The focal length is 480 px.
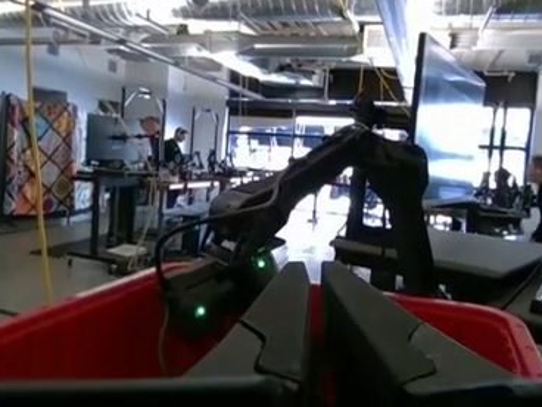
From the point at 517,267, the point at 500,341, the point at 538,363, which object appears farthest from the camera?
the point at 517,267

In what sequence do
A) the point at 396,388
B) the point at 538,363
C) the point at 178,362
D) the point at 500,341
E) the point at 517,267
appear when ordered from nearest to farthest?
the point at 396,388
the point at 538,363
the point at 500,341
the point at 178,362
the point at 517,267

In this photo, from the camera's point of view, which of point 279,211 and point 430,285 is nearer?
point 279,211

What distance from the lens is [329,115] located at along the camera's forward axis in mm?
5398

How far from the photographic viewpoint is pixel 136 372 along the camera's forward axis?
21.58 inches

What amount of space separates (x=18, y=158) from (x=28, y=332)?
18.831 feet

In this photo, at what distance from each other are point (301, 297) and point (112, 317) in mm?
463

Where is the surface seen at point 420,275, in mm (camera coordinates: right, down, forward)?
(218, 104, 697)

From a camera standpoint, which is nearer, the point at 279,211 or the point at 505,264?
the point at 279,211

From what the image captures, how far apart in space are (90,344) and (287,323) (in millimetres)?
454

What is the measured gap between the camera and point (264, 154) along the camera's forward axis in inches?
215.10

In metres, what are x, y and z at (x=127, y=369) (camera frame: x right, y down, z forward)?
(-0.160, 0.185, 0.533)

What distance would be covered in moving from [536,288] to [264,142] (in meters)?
4.478

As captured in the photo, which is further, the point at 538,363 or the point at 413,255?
the point at 413,255

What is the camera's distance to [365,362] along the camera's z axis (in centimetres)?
7.4

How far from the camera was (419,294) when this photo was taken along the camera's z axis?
0.709 m

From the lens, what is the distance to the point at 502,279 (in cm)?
107.8

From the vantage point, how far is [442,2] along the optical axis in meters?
3.830

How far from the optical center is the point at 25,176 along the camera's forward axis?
5.534 meters

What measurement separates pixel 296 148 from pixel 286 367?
538.0 cm

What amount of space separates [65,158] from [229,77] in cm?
219.8

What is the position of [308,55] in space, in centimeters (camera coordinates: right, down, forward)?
(42.6, -168.3, 539.2)

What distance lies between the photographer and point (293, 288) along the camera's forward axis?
9.1 centimetres
